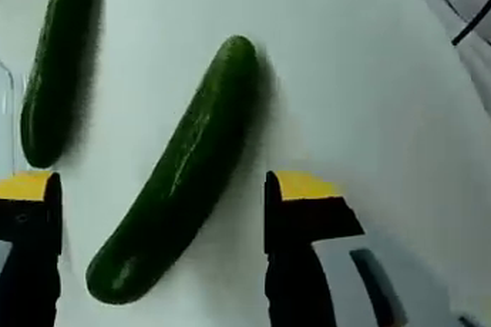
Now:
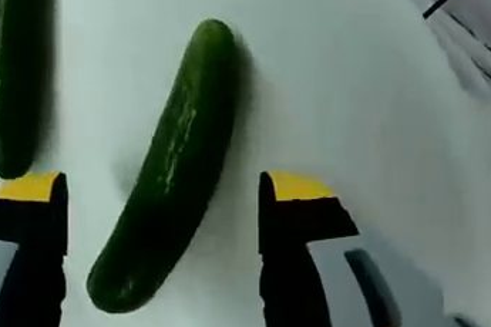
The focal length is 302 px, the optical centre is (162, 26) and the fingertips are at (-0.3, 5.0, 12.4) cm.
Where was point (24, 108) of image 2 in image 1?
[59, 107]
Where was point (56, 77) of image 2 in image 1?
[94, 81]
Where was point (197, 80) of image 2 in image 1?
[215, 91]
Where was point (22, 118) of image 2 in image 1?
[55, 116]
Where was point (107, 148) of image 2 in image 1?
[132, 146]
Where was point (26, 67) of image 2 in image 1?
[66, 71]
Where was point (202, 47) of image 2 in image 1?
[225, 61]
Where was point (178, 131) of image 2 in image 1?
[191, 134]
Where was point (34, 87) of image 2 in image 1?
[71, 89]
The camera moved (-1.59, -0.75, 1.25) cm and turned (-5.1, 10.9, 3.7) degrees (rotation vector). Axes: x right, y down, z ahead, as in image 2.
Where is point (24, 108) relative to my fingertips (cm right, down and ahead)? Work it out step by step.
Match in image 1: (59, 107)
Lens distortion: too large to triangulate
Depth ~ 15.3 cm
Right of the camera ~ -7.7 cm
Down from the camera ~ 4.6 cm
Offset = (right, down, depth) - fingertips = (-7.7, 4.6, 15.3) - (-0.3, 5.0, 12.4) = (-7.4, -0.4, 2.9) cm
Between the fingers? no
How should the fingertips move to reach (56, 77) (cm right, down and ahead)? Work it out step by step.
Match in image 1: (94, 81)
Lens distortion: too large to triangulate
Depth ~ 17.7 cm
Right of the camera ~ -6.6 cm
Down from the camera ~ 3.1 cm
Offset = (right, down, depth) - fingertips = (-6.6, 3.1, 17.7) - (-0.3, 5.0, 12.4) = (-6.3, -1.9, 5.3) cm
Between the fingers? no
